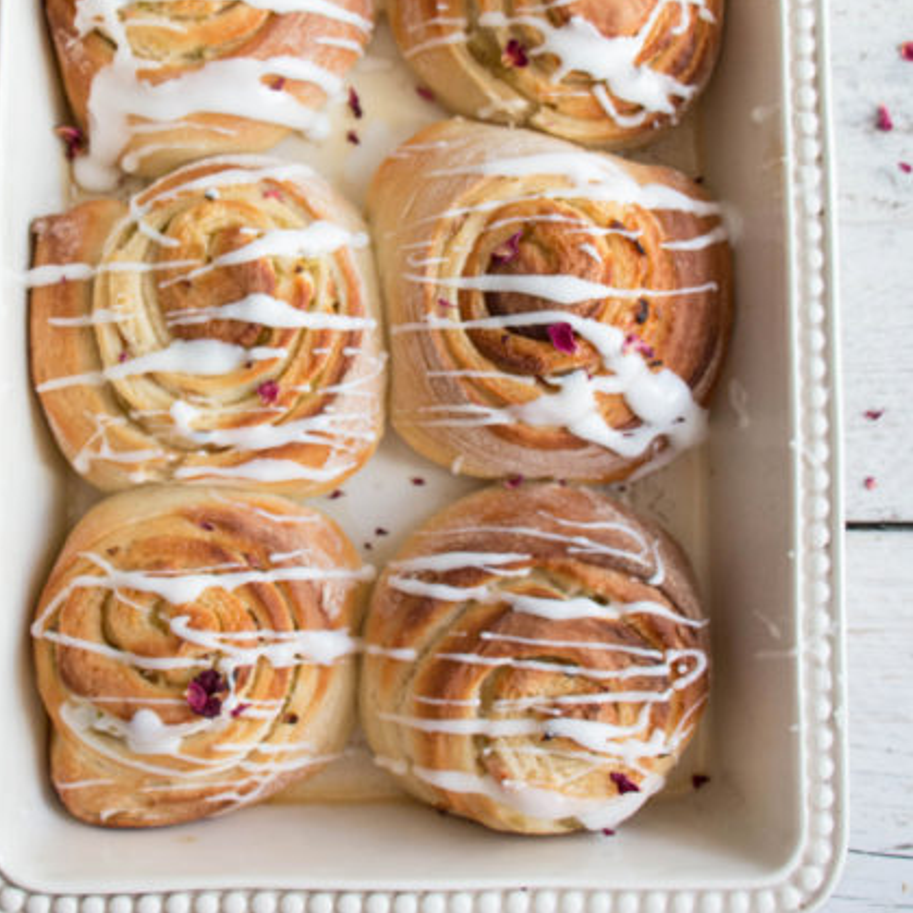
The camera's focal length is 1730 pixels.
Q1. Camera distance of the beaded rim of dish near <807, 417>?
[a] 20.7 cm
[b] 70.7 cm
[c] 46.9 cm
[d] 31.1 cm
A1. c

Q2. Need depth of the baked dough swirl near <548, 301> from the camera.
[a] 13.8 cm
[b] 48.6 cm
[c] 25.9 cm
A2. b

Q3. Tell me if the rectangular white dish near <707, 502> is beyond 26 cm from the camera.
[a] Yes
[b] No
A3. a

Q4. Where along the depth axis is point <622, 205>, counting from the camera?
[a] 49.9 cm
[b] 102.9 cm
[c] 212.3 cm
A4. a

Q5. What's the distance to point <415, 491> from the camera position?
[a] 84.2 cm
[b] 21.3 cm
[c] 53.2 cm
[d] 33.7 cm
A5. c

